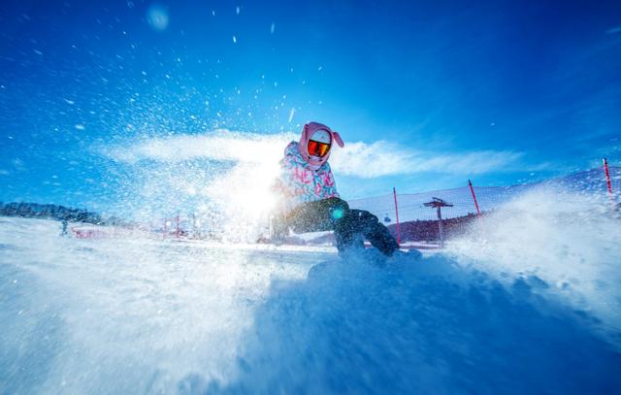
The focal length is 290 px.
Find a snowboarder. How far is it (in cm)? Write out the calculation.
Pixel: (323, 195)
Endpoints: (287, 146), (388, 255)
Apparent size = √((388 - 287)² + (255 - 146)²) = 149 px
Actual size ≈ 124.2 cm
Depth = focal length × actual size / apparent size = 290 × 124.2 / 149 = 241.7 cm
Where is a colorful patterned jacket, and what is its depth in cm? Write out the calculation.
Pixel: (303, 180)
Endpoints: (280, 161), (326, 198)
Apparent size = √((326 - 280)² + (198 - 161)²) = 59 px
Actual size ≈ 50.3 cm
Depth = focal length × actual size / apparent size = 290 × 50.3 / 59 = 247.2 cm
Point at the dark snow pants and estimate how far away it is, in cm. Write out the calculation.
Pixel: (343, 224)
Endpoints: (293, 210), (398, 245)
Apparent size = √((398 - 293)² + (245 - 210)²) = 111 px
Actual size ≈ 82.4 cm
Depth = focal length × actual size / apparent size = 290 × 82.4 / 111 = 215.3 cm
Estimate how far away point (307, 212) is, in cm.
232.6
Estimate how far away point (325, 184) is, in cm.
253.4
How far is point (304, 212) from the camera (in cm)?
234.2
